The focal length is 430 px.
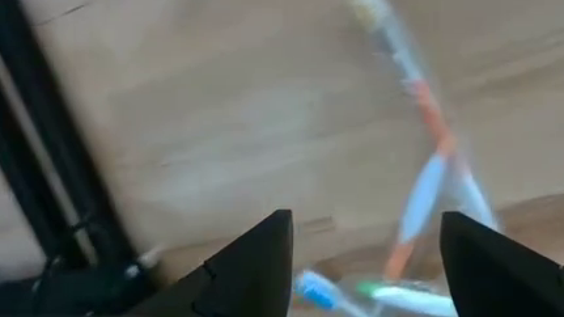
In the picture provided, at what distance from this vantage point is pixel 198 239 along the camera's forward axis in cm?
32.8

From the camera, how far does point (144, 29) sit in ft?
0.945

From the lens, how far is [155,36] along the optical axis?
286mm

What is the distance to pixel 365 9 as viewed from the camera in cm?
23.1

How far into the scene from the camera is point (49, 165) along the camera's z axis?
13.76 inches

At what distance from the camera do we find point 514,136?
0.221 metres

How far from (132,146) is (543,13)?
10.90 inches

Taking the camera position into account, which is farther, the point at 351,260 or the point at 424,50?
the point at 351,260

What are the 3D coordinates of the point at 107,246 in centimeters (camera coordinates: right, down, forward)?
(-13.4, 6.9, 34.3)

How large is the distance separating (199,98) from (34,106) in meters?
0.133

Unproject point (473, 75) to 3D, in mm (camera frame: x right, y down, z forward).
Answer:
(103, -45, 220)

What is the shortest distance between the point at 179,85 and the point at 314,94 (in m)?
0.094

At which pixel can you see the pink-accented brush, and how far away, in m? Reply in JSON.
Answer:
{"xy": [433, 121], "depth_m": 0.235}

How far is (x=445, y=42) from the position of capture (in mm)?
220

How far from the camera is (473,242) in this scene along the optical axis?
81 millimetres

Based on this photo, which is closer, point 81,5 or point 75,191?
point 81,5

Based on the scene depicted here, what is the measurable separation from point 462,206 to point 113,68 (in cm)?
25.0

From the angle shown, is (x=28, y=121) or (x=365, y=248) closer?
(x=365, y=248)
